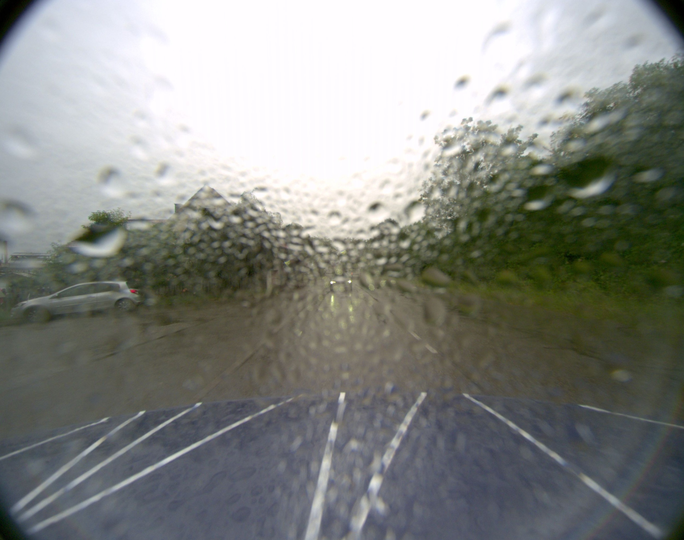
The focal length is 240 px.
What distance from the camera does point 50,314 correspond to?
9.68 meters

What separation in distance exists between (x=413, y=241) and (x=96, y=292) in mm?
24840

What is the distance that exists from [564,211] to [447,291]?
6.96 meters

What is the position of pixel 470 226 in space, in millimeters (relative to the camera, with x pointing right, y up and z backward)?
(7235, 2606, -13670)

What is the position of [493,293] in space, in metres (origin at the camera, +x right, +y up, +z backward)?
(7.04, -0.98, -11.30)

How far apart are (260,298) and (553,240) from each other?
16.4m

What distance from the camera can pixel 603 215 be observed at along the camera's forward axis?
8.16 metres

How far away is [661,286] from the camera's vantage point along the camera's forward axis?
638cm

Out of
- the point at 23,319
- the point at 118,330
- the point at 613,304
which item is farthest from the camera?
the point at 23,319

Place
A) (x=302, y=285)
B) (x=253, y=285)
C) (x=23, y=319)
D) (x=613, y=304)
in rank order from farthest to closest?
(x=302, y=285) > (x=253, y=285) > (x=23, y=319) > (x=613, y=304)

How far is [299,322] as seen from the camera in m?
8.01

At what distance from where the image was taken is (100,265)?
38.6 ft

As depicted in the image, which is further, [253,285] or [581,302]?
[253,285]

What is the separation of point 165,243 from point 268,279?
7.09m

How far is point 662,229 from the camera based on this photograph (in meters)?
7.18

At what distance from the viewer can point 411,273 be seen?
1131 inches

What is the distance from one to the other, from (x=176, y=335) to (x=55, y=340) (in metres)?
3.15

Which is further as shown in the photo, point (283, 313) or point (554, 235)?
point (554, 235)

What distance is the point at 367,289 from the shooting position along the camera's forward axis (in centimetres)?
2030

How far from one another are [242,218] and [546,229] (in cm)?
1624

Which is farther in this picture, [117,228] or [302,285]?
[302,285]

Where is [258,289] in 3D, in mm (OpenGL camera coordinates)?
(-5993, -1213, -17027)

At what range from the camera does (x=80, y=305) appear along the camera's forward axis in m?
10.1
